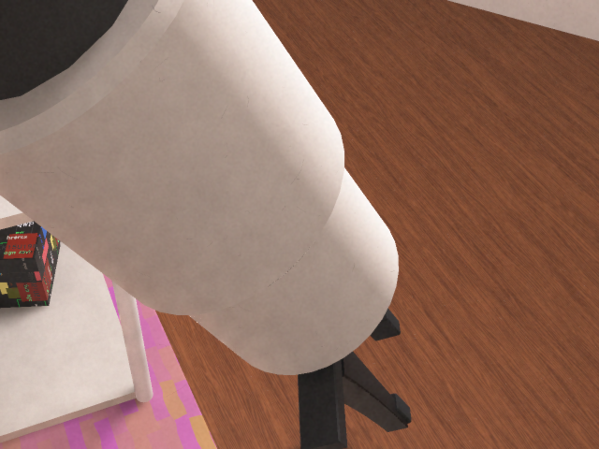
How much farther away does point (15, 387) sit than point (159, 117)? A rough figure will do. About 60 cm.
How much farther away does point (76, 304) sit than point (220, 295)? A rough figure will do. About 63 cm.
How much farther away does point (27, 355) sit than point (197, 296)? A rough figure will do. About 58 cm.
